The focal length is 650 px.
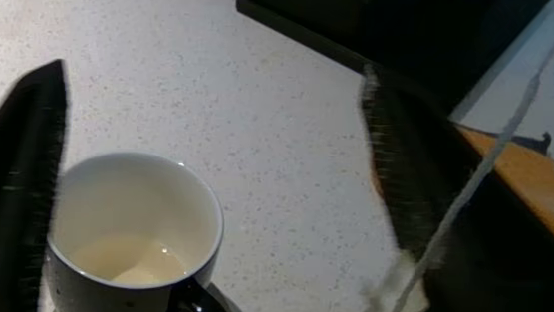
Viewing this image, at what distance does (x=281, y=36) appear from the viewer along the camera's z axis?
647 millimetres

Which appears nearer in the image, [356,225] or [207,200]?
[207,200]

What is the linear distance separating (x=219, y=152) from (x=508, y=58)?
1.136 feet

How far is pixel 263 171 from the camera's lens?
50.3cm

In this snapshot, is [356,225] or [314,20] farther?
[314,20]

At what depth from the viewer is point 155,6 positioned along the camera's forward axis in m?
0.645

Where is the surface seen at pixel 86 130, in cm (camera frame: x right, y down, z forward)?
(-15.1, -2.0, 49.5)

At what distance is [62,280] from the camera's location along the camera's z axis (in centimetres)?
29.6

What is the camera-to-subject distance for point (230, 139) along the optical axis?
52.4 centimetres

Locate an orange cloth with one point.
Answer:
[529, 188]

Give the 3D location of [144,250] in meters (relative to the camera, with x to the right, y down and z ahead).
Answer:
(-0.073, 0.052, 0.351)

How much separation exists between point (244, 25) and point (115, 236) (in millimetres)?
358

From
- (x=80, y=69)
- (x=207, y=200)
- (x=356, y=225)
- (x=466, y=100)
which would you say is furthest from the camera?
(x=466, y=100)

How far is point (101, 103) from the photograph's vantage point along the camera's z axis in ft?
1.708

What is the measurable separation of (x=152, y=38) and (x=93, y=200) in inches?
11.75

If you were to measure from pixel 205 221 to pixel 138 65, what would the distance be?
0.274 meters

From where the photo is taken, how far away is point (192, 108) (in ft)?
1.774

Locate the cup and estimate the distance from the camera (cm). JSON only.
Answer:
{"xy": [133, 247], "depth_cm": 34.8}

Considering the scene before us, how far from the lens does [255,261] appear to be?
0.441 m
